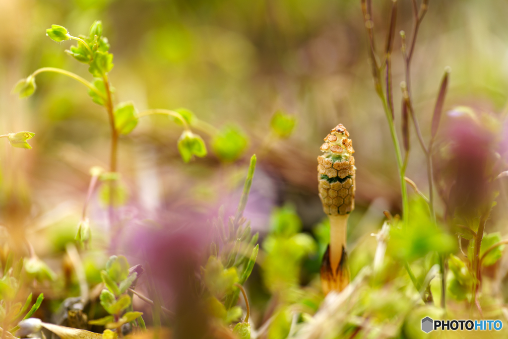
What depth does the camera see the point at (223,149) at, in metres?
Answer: 0.204
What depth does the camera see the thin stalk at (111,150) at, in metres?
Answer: 0.165
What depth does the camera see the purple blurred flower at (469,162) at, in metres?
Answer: 0.143
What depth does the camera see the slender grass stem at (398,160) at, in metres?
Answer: 0.151
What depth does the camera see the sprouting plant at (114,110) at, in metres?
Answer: 0.159
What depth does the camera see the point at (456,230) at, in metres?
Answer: 0.140
